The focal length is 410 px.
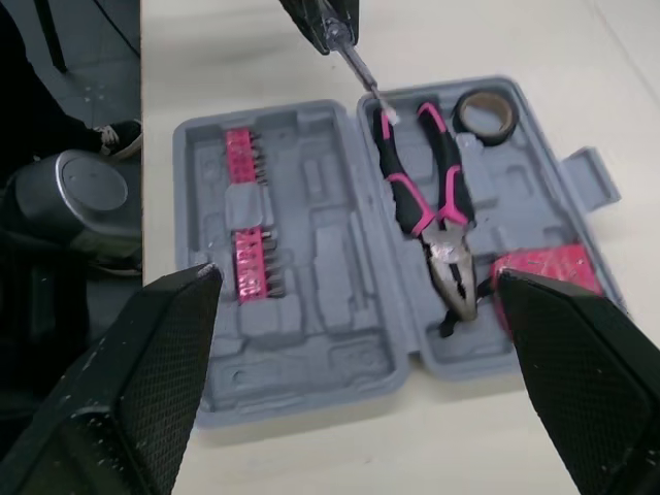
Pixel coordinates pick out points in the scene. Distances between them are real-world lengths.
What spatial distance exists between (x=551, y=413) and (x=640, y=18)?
444 millimetres

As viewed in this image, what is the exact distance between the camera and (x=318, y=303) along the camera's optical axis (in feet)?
0.785

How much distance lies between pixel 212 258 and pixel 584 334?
21.4 cm

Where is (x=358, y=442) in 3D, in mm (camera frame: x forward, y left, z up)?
(218, -14, -105)

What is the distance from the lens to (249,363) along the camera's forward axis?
0.745 ft

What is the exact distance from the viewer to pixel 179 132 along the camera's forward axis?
0.279m

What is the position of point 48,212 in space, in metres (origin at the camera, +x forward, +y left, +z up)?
(0.334, 0.236, 0.030)

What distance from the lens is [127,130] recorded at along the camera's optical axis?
1.001 m

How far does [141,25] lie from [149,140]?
13.2 centimetres

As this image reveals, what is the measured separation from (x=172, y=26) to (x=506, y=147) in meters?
0.296

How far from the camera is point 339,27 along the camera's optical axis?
19.5 centimetres

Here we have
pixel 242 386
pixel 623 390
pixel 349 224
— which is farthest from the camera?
pixel 349 224

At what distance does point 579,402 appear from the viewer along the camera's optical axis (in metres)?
0.070

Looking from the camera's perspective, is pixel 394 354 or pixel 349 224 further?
pixel 349 224

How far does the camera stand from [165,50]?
0.336m

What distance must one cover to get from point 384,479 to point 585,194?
0.210 m

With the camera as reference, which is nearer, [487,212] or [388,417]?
[388,417]

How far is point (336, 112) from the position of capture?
0.284 meters

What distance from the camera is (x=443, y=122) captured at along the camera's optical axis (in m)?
0.282

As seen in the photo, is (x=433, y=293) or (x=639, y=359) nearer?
(x=639, y=359)

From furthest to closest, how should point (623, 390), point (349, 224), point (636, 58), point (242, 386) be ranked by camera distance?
point (636, 58) → point (349, 224) → point (242, 386) → point (623, 390)

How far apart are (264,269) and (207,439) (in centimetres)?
9.9

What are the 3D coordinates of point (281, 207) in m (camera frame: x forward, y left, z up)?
(0.266, 0.033, 0.027)
